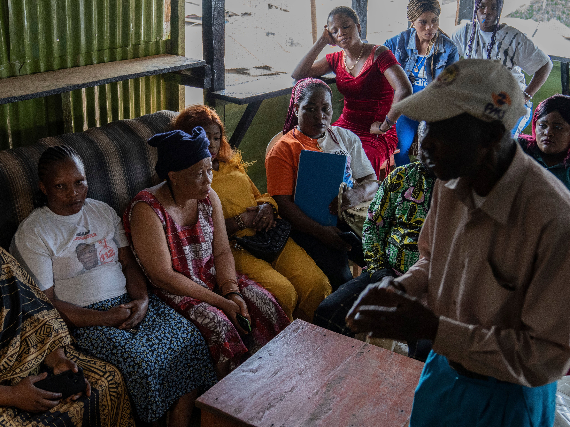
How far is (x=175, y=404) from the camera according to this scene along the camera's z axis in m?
2.42

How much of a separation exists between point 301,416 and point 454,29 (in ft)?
13.9

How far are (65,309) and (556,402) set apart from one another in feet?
6.55

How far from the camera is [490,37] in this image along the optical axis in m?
4.67

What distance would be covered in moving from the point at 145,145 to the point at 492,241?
2.15m

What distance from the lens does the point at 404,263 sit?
275 centimetres

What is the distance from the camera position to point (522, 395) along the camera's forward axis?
51.5 inches

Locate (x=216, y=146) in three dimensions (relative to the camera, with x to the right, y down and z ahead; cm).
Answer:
(-36, -36, 309)

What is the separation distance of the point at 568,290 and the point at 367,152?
9.40ft

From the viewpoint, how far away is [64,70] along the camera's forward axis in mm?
3054

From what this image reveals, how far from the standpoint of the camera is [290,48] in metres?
4.74

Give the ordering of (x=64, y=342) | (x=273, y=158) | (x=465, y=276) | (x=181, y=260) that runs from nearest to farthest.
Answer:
1. (x=465, y=276)
2. (x=64, y=342)
3. (x=181, y=260)
4. (x=273, y=158)

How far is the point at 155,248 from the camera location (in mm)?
2578

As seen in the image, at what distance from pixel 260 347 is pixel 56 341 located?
3.05ft

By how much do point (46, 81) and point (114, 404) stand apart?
1596 mm

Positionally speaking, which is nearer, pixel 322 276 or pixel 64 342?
pixel 64 342

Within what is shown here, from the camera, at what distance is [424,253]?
1.58 meters

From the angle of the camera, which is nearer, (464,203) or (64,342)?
(464,203)

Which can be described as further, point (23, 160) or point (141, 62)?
point (141, 62)

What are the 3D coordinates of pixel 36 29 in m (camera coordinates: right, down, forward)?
(-1.25, -0.93, 2.91)

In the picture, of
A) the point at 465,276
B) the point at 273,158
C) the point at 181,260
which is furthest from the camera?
the point at 273,158

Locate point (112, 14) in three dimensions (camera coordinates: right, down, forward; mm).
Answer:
(-979, -1131, 3289)

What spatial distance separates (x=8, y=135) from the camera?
2.92m
